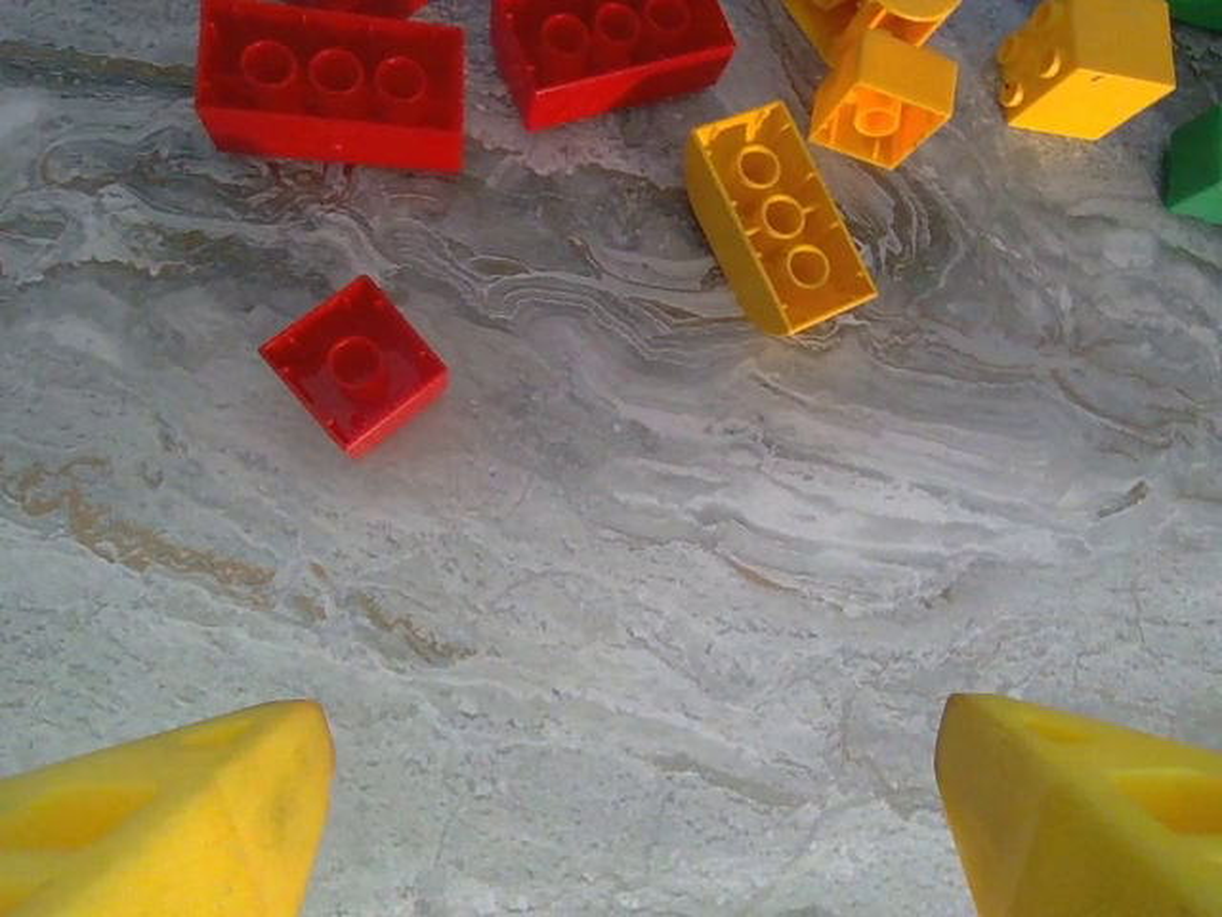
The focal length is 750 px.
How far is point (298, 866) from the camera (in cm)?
8.6
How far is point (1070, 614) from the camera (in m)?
0.241
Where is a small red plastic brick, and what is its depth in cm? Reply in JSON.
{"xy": [350, 358], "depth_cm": 18.3}
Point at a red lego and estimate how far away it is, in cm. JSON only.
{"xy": [575, 58], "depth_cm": 20.6}
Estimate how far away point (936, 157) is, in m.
0.255
